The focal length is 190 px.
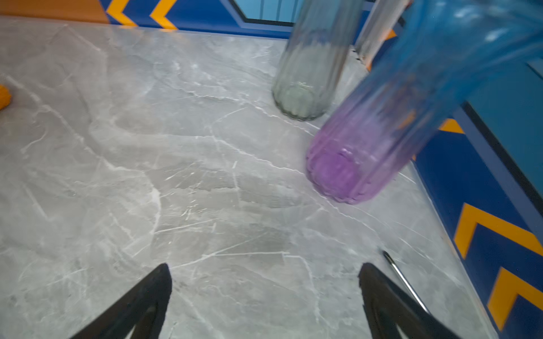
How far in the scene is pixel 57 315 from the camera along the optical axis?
0.176 meters

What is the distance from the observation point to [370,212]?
264 mm

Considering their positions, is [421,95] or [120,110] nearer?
[421,95]

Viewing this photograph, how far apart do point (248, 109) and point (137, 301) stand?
28.5cm

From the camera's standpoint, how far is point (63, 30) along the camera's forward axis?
354 mm

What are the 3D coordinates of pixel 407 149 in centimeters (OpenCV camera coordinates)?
(12.9, -1.2, 17.2)

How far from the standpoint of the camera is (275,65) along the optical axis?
15.19 inches

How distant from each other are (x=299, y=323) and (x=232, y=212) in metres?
0.132

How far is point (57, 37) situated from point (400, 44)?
21.01 inches

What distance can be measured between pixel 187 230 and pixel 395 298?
20.9 centimetres

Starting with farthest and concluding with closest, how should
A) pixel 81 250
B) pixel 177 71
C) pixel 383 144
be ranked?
1. pixel 177 71
2. pixel 81 250
3. pixel 383 144

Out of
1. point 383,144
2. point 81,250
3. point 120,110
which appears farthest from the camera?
point 120,110

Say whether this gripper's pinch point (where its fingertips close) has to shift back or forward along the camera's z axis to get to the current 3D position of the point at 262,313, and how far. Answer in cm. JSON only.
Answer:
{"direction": "forward", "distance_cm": 10.2}

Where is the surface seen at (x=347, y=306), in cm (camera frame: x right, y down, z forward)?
(9.0, 14.7, 20.9)

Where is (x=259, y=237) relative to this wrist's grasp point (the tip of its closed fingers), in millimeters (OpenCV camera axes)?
(-6, 33, 136)

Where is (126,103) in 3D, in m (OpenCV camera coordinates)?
(-0.214, -0.087, 0.296)

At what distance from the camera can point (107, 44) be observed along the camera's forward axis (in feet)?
1.152

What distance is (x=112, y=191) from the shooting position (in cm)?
23.3

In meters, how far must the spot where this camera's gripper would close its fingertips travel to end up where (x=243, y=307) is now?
0.137

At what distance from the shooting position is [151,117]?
0.290m

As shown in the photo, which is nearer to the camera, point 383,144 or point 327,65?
point 383,144

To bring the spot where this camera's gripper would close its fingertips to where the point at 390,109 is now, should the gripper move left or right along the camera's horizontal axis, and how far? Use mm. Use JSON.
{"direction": "right", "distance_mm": 107}

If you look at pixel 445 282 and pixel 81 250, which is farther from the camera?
pixel 445 282

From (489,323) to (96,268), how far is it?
484 millimetres

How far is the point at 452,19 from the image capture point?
112 millimetres

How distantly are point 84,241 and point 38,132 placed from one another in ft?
0.555

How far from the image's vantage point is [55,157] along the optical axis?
0.243m
